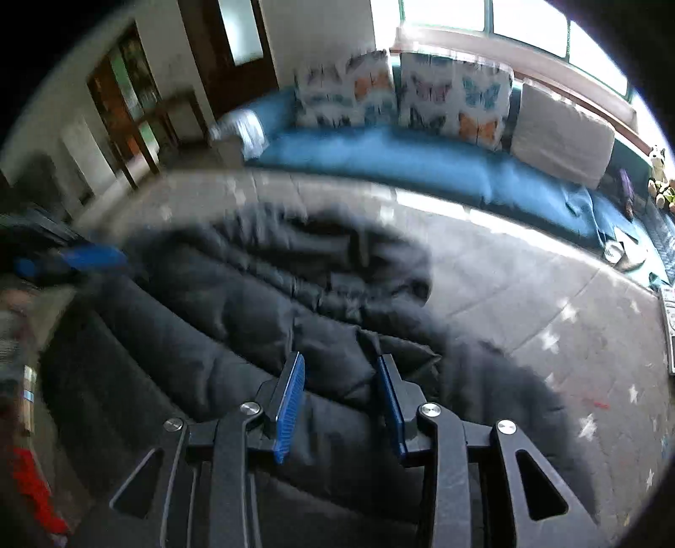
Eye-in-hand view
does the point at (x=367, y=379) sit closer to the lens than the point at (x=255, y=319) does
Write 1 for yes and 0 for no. 1
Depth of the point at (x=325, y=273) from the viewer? The point at (x=325, y=273) sits about 18.3 cm away.
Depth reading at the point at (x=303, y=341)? I'd estimate 14.4 cm.
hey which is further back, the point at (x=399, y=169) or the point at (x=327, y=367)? Probably the point at (x=399, y=169).
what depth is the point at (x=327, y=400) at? The depth is 12.3 cm.
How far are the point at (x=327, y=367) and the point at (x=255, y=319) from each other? About 5.5 cm, straight-line.
